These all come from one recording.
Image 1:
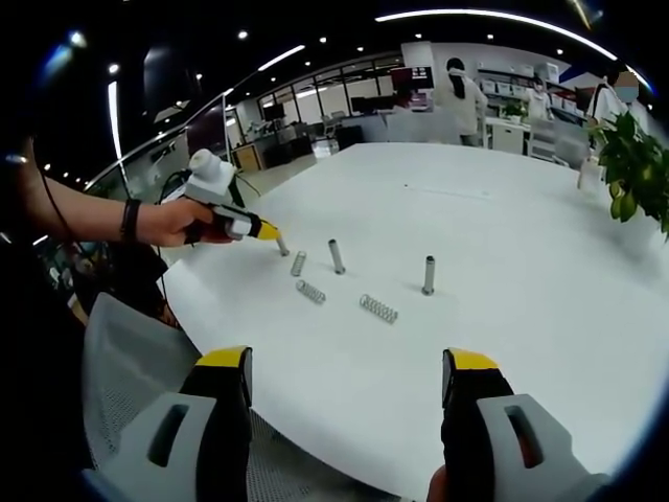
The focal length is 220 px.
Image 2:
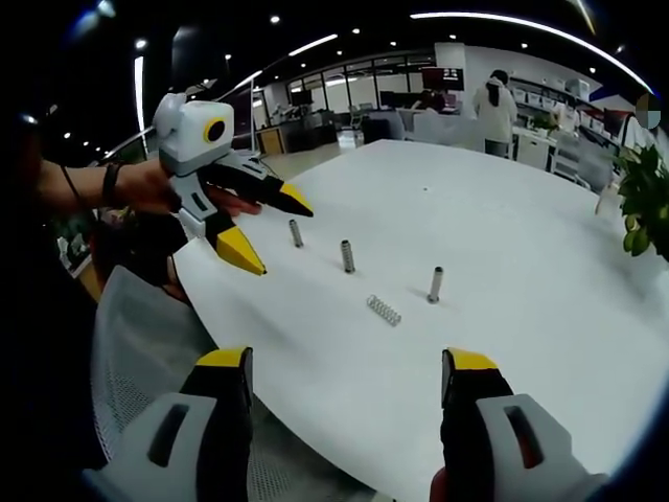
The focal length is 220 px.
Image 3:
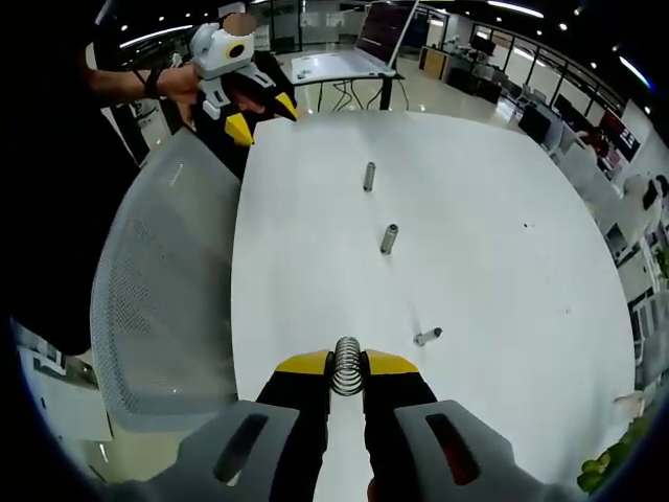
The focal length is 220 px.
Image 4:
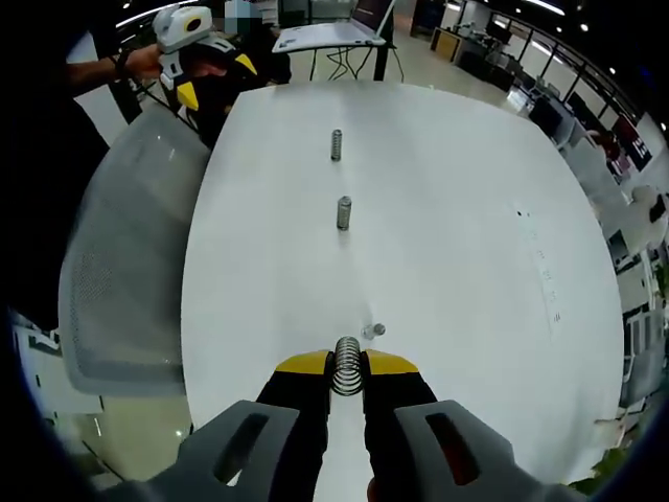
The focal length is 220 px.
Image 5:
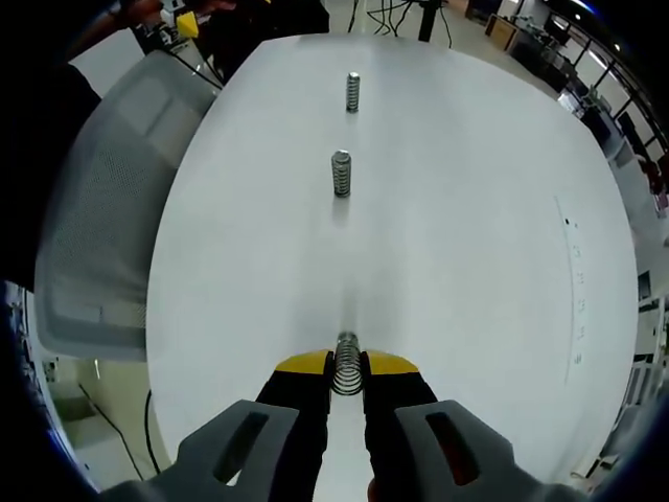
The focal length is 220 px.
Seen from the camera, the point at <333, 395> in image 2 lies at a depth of 208 millimeters.
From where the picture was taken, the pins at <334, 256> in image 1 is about 323 millimeters away.
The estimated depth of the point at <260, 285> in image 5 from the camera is 191 millimeters.
